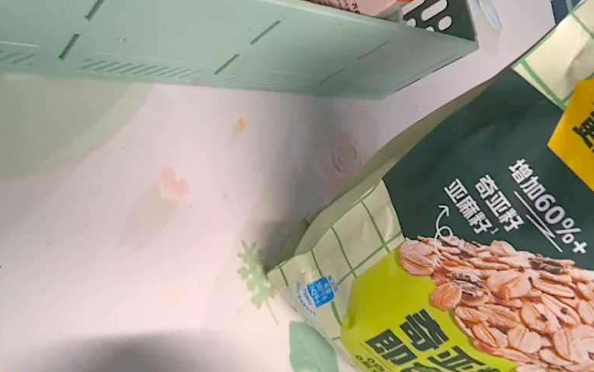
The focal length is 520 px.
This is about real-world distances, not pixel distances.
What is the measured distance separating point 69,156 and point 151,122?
45mm

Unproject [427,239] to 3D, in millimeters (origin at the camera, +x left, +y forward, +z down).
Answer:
(-61, 238, 23)

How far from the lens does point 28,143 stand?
0.771 feet

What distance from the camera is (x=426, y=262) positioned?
0.239 meters

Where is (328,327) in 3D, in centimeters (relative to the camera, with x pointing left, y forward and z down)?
(-1.8, 28.1, 7.1)

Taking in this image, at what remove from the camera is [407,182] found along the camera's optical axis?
24.1 cm

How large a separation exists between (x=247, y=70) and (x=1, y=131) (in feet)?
0.404

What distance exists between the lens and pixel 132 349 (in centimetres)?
24.5

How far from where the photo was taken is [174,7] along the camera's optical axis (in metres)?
0.210

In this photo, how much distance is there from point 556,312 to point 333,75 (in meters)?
0.180

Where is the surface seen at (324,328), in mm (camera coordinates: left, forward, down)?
(-16, 284, 72)

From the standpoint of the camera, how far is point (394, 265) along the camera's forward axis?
0.247 m

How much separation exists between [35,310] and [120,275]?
0.038 metres

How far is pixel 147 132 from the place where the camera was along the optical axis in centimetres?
27.2

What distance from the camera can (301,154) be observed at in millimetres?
335

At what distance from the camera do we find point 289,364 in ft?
0.974

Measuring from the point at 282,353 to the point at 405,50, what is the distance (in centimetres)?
18.1

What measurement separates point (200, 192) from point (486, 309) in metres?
0.155
